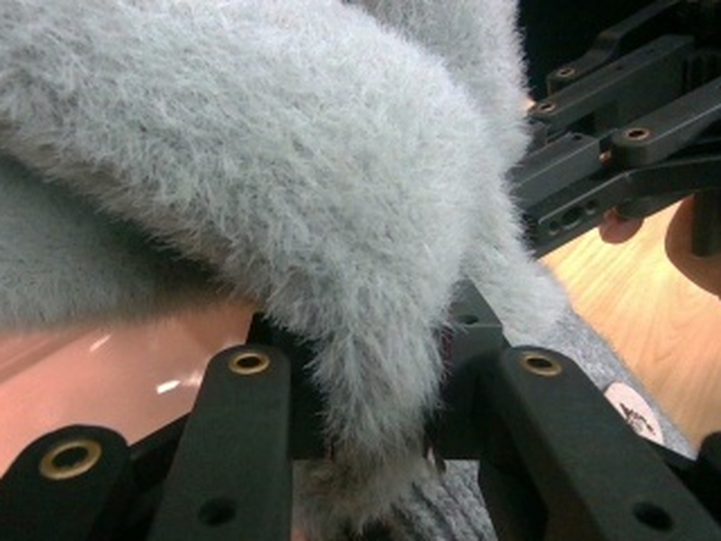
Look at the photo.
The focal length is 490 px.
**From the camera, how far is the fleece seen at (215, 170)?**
Approximately 0.070 m

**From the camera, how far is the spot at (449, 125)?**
Approximately 0.082 m

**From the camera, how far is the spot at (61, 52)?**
Approximately 0.067 m

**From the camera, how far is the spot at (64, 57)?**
Approximately 0.067 m

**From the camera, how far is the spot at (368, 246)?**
Approximately 0.074 m

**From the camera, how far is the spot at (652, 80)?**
Approximately 0.155 m

